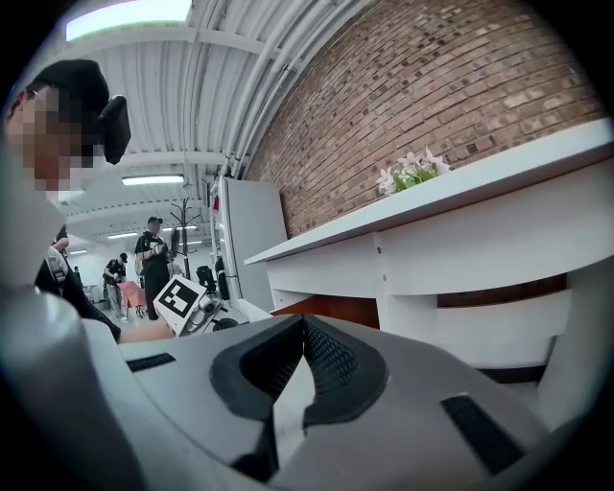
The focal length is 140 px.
- How much more depth does point (247, 188) have than point (286, 325) in centimetres? Answer in JSON.
- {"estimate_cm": 116.4}
- How much more depth does point (301, 113) have than point (387, 178) in centimetres? Answer in JSON.
- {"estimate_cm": 71.1}
- How much more depth does point (177, 205) have than point (319, 135) in centimetres? Answer in JSON.
- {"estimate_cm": 234.8}
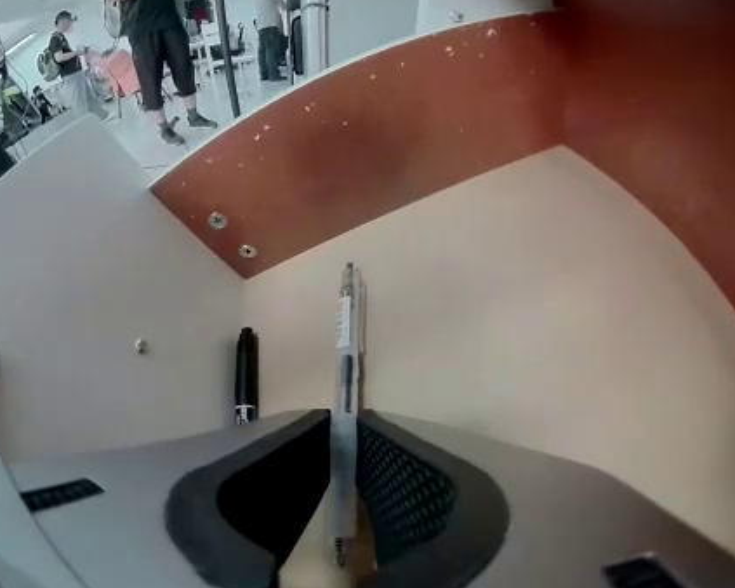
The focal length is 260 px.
- How much more depth does point (244, 93) have than point (225, 265) in centimetres? Answer in JSON.
- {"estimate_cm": 197.5}
- How much more depth does point (525, 180) have than point (183, 284) in centimetres? Answer in JSON.
- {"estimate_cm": 2.2}
- How much more depth does point (377, 263) have than point (417, 444) in centimetres? Answer in JSON.
- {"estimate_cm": 8.2}
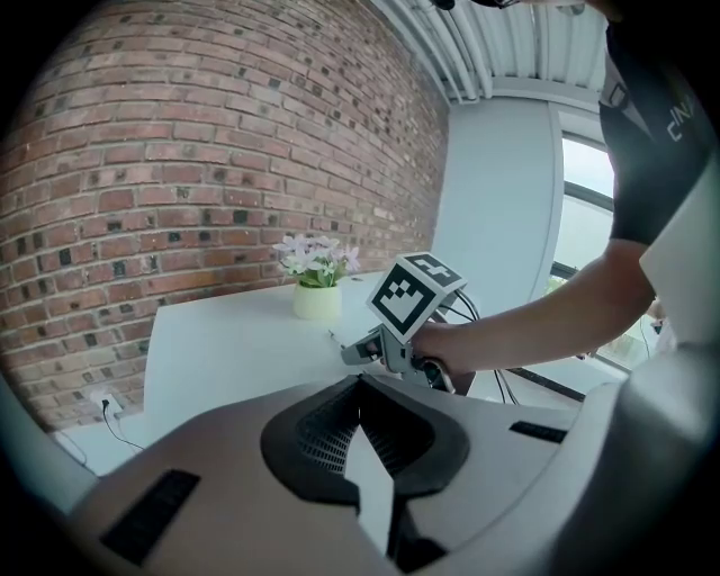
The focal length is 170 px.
- How much more depth does point (388, 245) have than point (320, 194) in centimetres? Answer in JSON.
- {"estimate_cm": 48.3}
- How much more depth does point (397, 140) have than point (303, 152) in centimetres? Answer in JSON.
- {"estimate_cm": 32.5}
- How much more depth does point (489, 155) have than point (419, 361) in centimetres? Answer in JSON.
- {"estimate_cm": 98.2}
